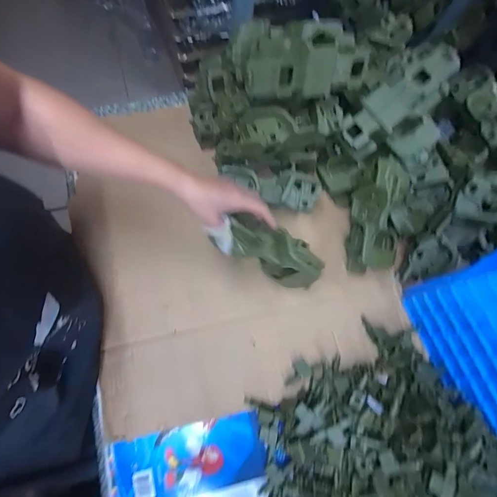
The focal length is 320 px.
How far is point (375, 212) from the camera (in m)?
0.485
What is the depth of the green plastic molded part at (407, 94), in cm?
51.4
